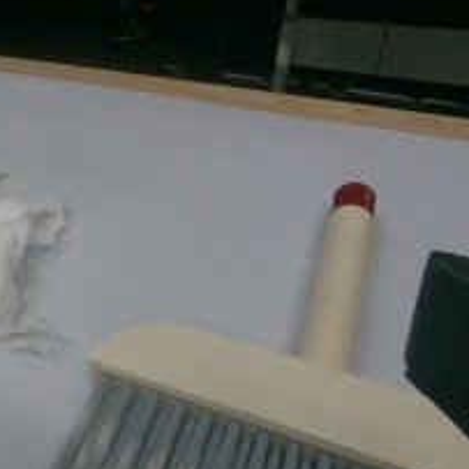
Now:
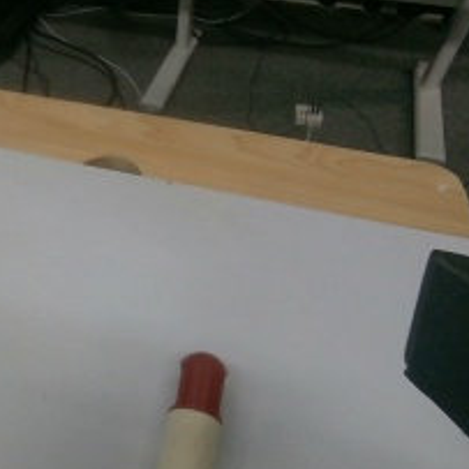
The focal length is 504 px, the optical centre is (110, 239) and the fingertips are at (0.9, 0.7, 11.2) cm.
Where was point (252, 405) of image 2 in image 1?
[399, 227]
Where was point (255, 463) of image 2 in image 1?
[406, 256]
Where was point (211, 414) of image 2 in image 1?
[368, 210]
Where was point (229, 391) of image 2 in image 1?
[377, 218]
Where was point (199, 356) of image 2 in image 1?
[351, 185]
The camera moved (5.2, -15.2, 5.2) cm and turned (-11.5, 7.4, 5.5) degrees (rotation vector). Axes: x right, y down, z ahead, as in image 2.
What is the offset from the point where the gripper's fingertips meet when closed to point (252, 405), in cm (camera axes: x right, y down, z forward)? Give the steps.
Same point in image 1: (399, 227)
Lens distortion: small
Without the rotation = (399, 227) rotated by (11.5, -7.4, -5.5) degrees = (318, 104)
Parallax in y = 104 - 405 = -301 px
Pixels from centre = 104 - 239 = -135 px
Depth = (focal length × move down - pixels from centre × move ahead) / parallax = (504 × (-15.2) - (-135) × 5.2) / (-301) = (-7660.8 - (-702)) / (-301) = -6958.8 / (-301) = 23.1 cm
Right of the camera = (x - centre x) × depth / focal length = (252 - 110) × 23.1 / 504 = 6.5 cm
Down from the camera = (y - centre y) × depth / focal length = (405 - 239) × 23.1 / 504 = 7.6 cm
Offset = (right, down, depth) - fingertips = (6.5, 7.6, 23.1) - (0.9, 0.7, 11.2) = (5.6, 6.9, 11.9) cm
Between the fingers? no
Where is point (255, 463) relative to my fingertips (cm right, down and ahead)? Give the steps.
Same point in image 1: (406, 256)
Lens distortion: small
Without the rotation = (406, 256) rotated by (11.5, -7.4, -5.5) degrees = (324, 132)
Parallax in y = 132 - 463 = -331 px
Pixels from centre = 132 - 239 = -107 px
Depth = (focal length × move down - pixels from centre × move ahead) / parallax = (504 × (-15.2) - (-107) × 5.2) / (-331) = (-7660.8 - (-556.4)) / (-331) = -7104.4 / (-331) = 21.5 cm
Right of the camera = (x - centre x) × depth / focal length = (255 - 110) × 21.5 / 504 = 6.2 cm
Down from the camera = (y - centre y) × depth / focal length = (463 - 239) × 21.5 / 504 = 9.6 cm
Offset = (right, down, depth) - fingertips = (6.2, 9.6, 21.5) - (0.9, 0.7, 11.2) = (5.3, 8.9, 10.3) cm
Between the fingers? no
